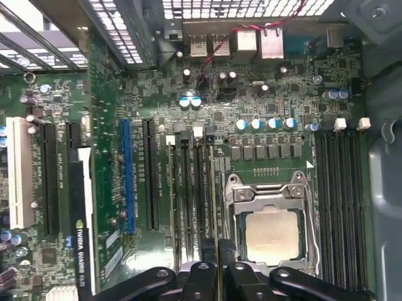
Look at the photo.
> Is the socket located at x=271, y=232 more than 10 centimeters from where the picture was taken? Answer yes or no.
Yes.
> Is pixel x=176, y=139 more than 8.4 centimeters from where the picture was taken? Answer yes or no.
Yes.
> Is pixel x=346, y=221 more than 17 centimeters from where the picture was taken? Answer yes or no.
Yes.
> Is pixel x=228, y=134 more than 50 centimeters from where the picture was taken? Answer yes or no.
No.
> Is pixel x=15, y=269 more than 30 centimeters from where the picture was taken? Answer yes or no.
No.
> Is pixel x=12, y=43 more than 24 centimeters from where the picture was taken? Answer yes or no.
No.
